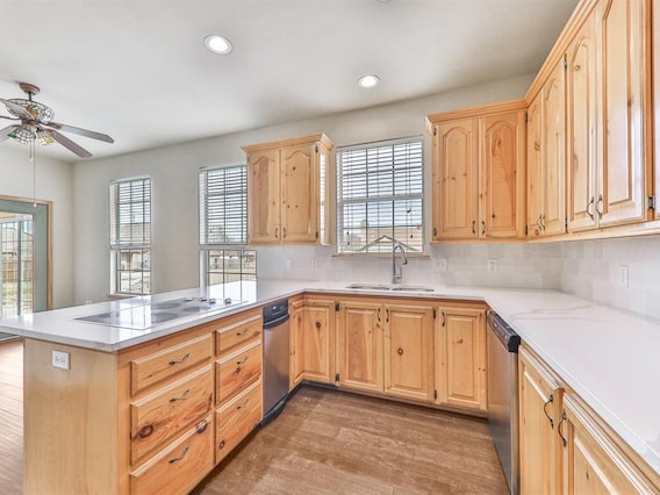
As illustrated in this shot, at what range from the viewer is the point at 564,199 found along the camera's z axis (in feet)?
6.23

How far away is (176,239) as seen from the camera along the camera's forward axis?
4340 millimetres

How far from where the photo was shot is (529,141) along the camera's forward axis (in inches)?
97.9

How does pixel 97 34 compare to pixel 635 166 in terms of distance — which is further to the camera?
pixel 97 34

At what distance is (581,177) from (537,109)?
0.91m

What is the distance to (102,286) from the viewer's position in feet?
16.2

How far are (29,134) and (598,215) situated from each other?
4.26 metres

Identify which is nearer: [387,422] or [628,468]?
[628,468]

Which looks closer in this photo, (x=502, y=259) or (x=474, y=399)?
(x=474, y=399)

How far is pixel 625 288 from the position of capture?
1.87m

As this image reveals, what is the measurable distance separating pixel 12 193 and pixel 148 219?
199 centimetres

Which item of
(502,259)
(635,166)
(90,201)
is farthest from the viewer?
(90,201)

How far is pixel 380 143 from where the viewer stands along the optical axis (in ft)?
10.9

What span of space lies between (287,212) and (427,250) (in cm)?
147

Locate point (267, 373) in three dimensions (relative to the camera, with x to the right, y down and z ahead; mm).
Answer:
(-477, 954, 2325)

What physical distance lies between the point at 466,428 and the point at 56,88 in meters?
4.61

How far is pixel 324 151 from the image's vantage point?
3309mm

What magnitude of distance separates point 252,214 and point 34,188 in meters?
3.99

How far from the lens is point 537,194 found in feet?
7.66

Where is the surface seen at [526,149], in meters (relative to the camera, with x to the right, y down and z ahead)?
(1.55, -0.77, 2.52)

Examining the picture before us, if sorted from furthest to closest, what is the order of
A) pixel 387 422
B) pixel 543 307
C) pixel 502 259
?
1. pixel 502 259
2. pixel 387 422
3. pixel 543 307

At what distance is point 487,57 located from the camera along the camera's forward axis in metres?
2.55

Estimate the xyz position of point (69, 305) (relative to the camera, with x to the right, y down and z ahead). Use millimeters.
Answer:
(-4515, 994, 5145)
